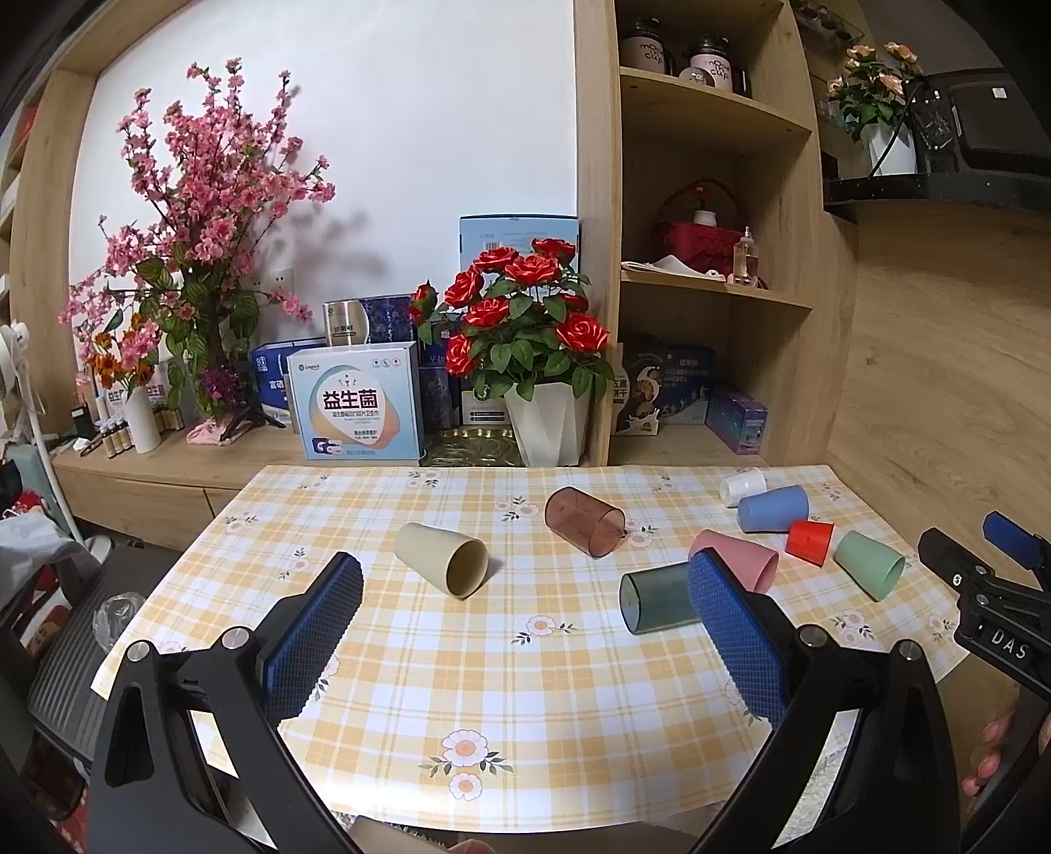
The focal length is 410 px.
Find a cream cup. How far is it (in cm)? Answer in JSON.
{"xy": [442, 557], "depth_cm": 41.6}
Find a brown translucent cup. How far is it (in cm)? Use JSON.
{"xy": [583, 523], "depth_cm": 49.1}
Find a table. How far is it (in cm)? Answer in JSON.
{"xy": [526, 690], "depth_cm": 32.7}
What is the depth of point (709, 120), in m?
0.578
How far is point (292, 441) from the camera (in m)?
0.905
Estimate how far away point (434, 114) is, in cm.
77.2
